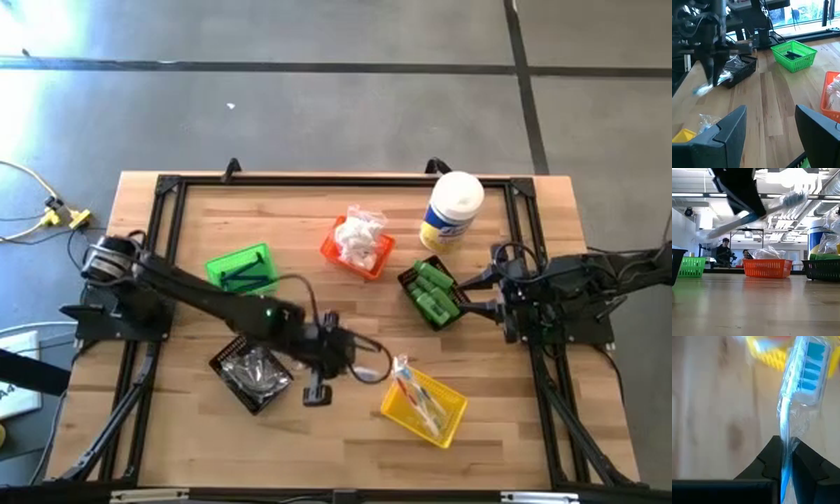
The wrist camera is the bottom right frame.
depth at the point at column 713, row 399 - 0.221 metres
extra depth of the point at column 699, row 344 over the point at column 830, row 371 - 0.054 metres
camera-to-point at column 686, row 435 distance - 0.210 metres
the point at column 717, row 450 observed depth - 0.208 metres
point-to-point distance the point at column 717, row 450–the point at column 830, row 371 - 0.158 metres
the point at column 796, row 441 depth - 0.094 metres
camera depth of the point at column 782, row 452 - 0.086 metres
